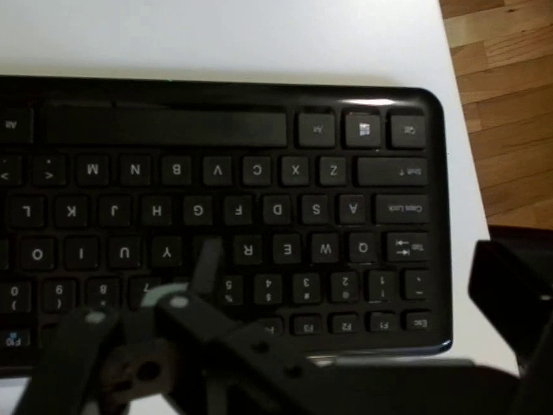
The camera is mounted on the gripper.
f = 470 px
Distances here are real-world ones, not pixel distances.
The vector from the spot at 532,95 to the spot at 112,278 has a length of 109.5 centimetres.
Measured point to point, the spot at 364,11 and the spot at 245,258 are 14.5 centimetres apart.
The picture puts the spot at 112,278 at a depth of 21.6 centimetres.
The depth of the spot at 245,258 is 22.5 centimetres.
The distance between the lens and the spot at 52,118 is 21.4 centimetres.
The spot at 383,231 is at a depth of 24.0 centimetres.
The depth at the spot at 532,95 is 105.9 centimetres.
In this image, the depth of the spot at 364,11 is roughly 25.2 centimetres.
